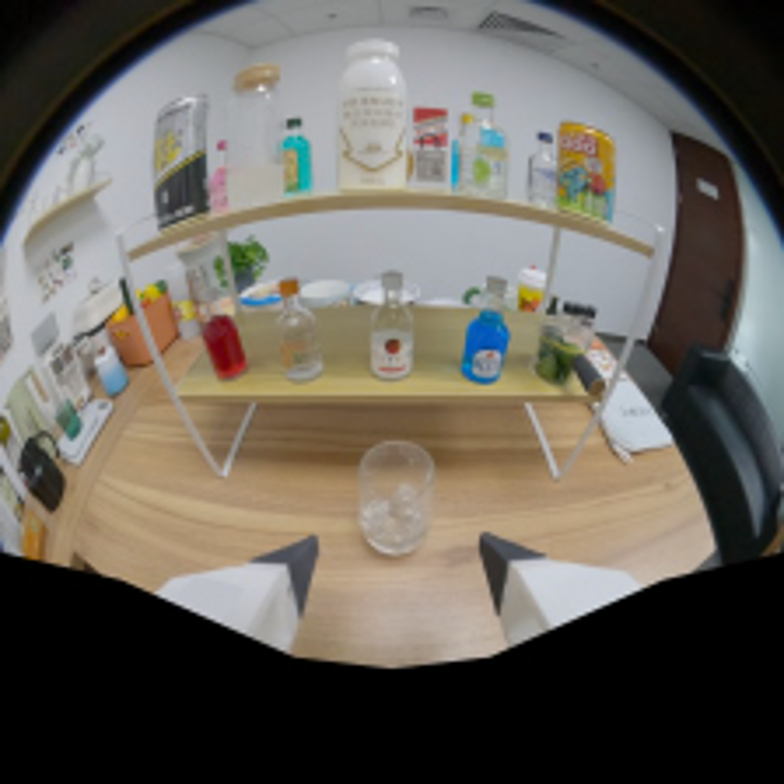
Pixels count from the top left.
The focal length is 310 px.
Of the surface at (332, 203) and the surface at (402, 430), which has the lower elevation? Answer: The surface at (402, 430).
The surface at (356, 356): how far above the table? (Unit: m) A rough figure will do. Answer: ~0.16 metres.
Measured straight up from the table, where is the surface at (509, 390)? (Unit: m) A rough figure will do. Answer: ~0.16 metres.
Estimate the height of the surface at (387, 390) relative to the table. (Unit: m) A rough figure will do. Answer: ~0.16 metres.
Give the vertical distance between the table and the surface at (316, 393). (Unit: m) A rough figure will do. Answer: ~0.16 metres.
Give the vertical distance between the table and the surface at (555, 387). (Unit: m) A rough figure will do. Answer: ~0.16 metres.
